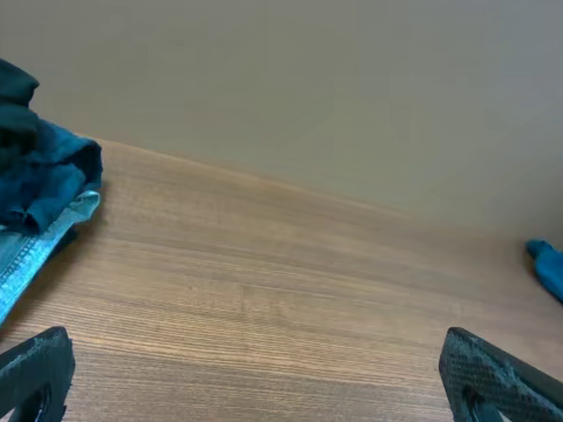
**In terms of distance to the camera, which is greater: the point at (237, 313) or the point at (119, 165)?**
point at (119, 165)

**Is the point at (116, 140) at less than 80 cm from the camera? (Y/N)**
Y

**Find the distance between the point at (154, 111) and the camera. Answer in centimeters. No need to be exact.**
57

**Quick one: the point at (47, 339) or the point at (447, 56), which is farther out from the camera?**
point at (447, 56)

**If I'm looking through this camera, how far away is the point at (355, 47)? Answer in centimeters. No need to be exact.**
56

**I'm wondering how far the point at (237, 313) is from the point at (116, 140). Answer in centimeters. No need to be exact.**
37

